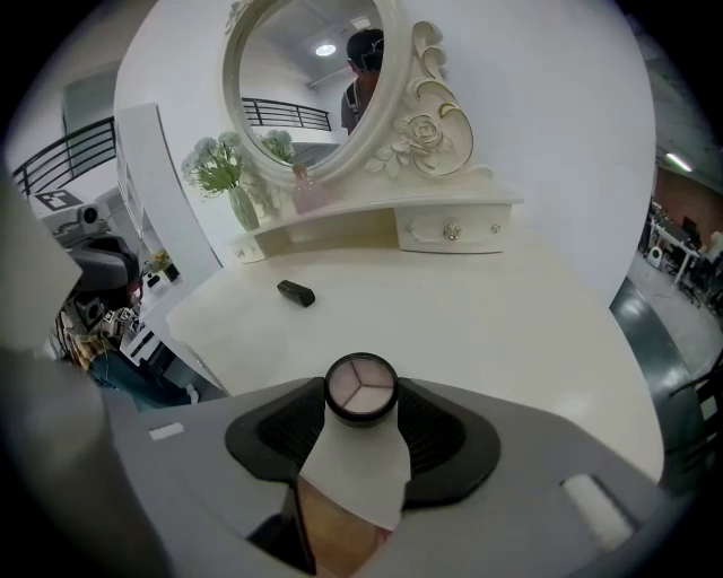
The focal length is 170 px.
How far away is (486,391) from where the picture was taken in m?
0.096

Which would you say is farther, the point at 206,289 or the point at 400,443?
the point at 206,289

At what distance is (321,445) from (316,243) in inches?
17.40

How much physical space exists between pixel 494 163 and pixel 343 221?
0.350 m

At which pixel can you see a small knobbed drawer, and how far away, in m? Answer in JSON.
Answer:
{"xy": [453, 230], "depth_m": 0.218}

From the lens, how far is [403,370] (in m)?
0.127

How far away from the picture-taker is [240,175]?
0.349m

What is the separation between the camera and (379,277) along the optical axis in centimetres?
24.4

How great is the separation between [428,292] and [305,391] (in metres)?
0.163

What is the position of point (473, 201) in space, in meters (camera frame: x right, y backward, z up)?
(0.142, -0.179, 0.115)

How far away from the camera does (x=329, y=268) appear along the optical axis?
306 millimetres

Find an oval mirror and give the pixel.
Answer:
(306, 79)

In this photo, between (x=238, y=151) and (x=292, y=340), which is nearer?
(x=292, y=340)

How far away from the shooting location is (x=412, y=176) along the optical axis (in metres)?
0.294

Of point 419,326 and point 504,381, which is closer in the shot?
point 504,381

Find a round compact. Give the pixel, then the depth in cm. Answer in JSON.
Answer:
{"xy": [359, 388], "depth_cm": 10.7}

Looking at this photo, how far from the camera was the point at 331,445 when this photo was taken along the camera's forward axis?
92 mm

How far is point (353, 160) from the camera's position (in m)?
0.305

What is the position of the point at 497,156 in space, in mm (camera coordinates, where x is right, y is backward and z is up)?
(248, -213, 249)

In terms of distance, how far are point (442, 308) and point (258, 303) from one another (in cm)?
28.3
